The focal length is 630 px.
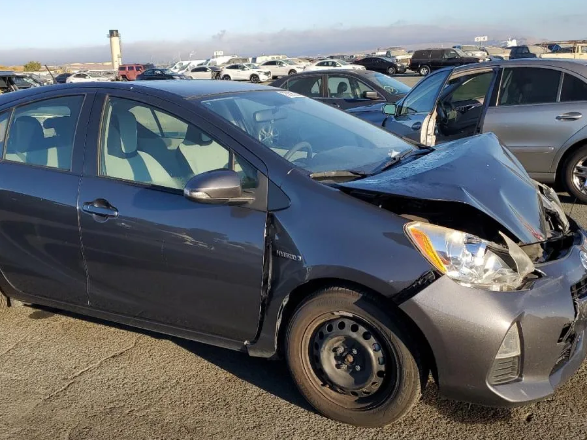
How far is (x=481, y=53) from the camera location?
47.2 metres

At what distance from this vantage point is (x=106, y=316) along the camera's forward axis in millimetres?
3837

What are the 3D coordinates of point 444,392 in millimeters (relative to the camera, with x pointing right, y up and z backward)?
(705, -803, -2955)

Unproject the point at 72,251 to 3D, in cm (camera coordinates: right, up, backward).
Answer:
(-135, -19, -379)

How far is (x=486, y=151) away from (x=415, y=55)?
142 ft

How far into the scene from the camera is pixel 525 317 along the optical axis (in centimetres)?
281

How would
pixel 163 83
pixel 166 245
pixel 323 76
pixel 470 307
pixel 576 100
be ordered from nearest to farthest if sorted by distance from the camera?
pixel 470 307 < pixel 166 245 < pixel 163 83 < pixel 576 100 < pixel 323 76

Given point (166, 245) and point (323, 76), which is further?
point (323, 76)

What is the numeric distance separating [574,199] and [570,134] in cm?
81

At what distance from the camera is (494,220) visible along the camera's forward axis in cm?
309

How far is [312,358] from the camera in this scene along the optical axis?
10.5 ft

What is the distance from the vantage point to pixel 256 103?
3989 millimetres

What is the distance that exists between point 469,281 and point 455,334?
0.25m

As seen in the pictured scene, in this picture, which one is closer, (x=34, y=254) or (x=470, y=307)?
(x=470, y=307)

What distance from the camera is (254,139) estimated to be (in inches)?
134

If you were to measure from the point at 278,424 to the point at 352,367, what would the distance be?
1.67 ft

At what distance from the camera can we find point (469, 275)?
285cm

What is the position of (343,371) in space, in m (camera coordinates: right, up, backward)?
(0.25, -0.75, -3.12)

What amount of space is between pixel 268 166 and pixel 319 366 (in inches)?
41.4

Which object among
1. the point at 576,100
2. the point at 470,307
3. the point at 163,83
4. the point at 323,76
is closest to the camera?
the point at 470,307

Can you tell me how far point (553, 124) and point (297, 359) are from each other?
16.5 ft

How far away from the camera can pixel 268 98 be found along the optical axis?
4.16m
